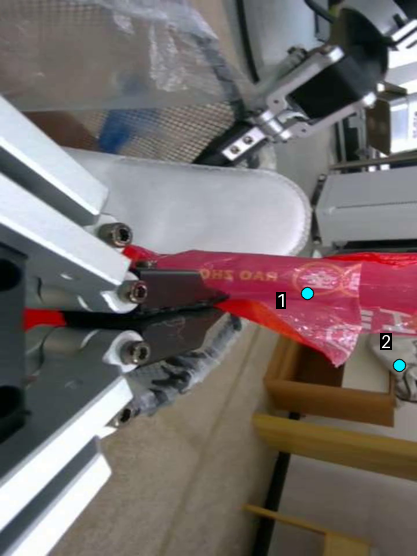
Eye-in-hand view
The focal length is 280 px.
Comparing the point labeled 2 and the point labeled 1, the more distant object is the point labeled 2.
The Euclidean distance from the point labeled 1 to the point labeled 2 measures 1.33 m.
